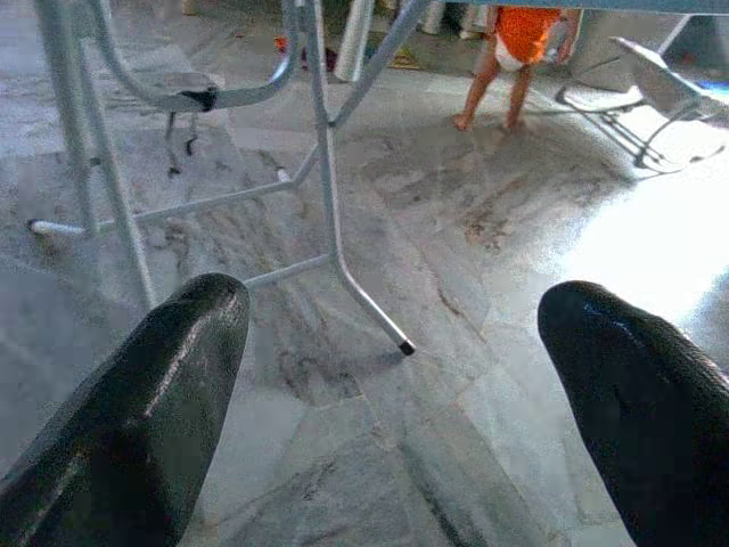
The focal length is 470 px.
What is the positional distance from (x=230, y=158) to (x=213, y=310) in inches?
48.48

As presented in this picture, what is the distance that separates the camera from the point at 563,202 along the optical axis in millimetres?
1452

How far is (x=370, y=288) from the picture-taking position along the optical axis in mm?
1031

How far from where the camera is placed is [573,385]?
88 mm

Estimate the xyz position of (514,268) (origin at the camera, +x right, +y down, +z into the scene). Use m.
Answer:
(0.374, -0.012, 1.190)

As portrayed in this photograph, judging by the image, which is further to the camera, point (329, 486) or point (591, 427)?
point (329, 486)

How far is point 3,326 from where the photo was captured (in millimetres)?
799

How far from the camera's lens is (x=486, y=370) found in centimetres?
95.8

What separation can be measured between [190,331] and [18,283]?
1.001 metres

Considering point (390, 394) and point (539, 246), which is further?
point (539, 246)

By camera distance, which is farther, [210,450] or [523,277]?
[523,277]

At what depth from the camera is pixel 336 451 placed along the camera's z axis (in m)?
0.786

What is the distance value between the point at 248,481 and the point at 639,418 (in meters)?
0.761

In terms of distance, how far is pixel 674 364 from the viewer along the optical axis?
0.216ft

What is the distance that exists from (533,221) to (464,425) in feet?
2.352

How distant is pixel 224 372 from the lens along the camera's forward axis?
8.5 centimetres

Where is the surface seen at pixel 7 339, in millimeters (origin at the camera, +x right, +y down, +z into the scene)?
(-618, 113, 786)

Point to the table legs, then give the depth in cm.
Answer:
[330, 205], 83.2 cm
